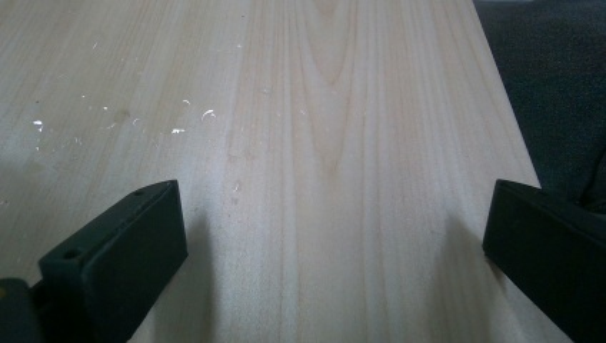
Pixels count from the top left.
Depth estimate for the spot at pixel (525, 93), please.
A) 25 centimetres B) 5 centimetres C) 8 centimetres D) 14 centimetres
A)
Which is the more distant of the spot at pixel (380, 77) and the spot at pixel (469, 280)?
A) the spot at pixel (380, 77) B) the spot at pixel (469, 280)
A)
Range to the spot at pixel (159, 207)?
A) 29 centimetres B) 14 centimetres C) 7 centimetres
C)
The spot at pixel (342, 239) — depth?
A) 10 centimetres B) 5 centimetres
A)
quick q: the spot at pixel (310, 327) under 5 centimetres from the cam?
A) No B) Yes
A)
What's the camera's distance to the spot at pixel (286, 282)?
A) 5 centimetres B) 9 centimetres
B)
